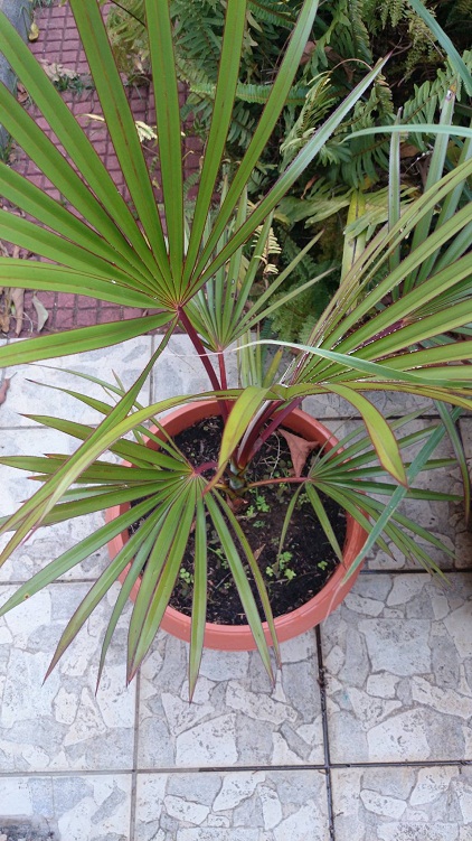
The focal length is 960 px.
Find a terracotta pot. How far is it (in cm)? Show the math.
Location: (288, 619)
Edges: (211, 400), (279, 639)
Size in the image = sqrt((279 - 211)^2 + (639 - 400)^2) = 248 px
Real size: about 37.7 cm
Depth = focal length * real size / size in the image = 960 * 37.7 / 248 = 145.9 cm
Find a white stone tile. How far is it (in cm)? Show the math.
Location: (228, 709)
Edges: (141, 711), (320, 707)
Size in the image = sqrt((320 - 141)^2 + (711 - 707)^2) = 179 px
Real size: about 29.4 cm
Depth = focal length * real size / size in the image = 960 * 29.4 / 179 = 157.7 cm
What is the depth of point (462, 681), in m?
1.59
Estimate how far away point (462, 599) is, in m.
1.65
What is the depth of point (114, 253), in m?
1.06
